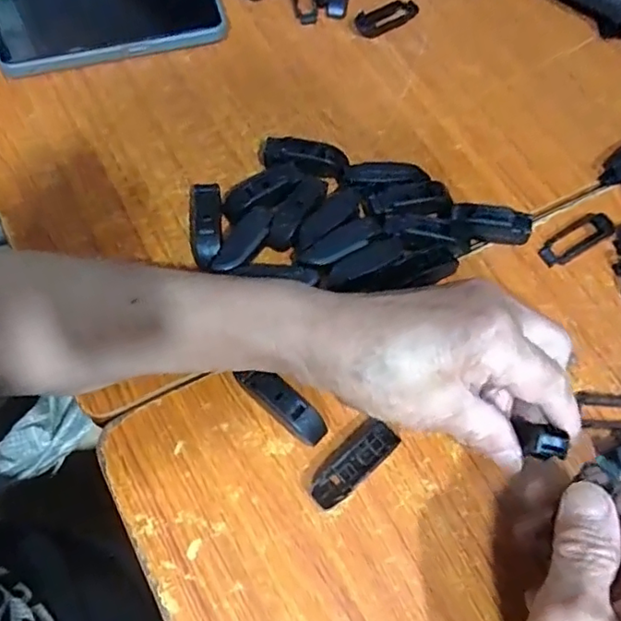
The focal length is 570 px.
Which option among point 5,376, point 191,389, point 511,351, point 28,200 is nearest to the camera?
point 511,351

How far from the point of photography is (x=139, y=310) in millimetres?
273

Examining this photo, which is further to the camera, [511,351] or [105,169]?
[105,169]

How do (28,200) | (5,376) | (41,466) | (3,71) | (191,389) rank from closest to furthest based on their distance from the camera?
(5,376)
(191,389)
(28,200)
(3,71)
(41,466)

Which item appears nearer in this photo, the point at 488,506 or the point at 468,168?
the point at 488,506

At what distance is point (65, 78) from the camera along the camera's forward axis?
418mm

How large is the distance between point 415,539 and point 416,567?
13 mm

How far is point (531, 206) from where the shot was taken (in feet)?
1.32

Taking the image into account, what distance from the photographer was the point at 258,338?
0.27 m

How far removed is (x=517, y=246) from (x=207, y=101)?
23.7 cm

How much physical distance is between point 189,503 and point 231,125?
0.845ft

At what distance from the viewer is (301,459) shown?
30.6 centimetres

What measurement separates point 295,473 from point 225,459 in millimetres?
38

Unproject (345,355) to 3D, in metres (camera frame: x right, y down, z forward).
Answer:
(0.016, 0.021, 0.261)

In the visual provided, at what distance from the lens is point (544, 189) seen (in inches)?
16.06

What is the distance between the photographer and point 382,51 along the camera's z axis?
1.492ft

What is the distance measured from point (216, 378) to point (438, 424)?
12.6cm

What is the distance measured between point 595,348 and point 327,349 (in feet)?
0.62

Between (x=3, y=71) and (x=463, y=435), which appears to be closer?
(x=463, y=435)

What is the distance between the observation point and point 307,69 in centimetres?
43.8

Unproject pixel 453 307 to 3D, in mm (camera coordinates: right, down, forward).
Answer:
(63, -1, 256)

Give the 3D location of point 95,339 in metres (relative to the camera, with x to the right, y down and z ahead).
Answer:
(-0.105, 0.014, 0.276)

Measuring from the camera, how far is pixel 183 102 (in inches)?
16.38
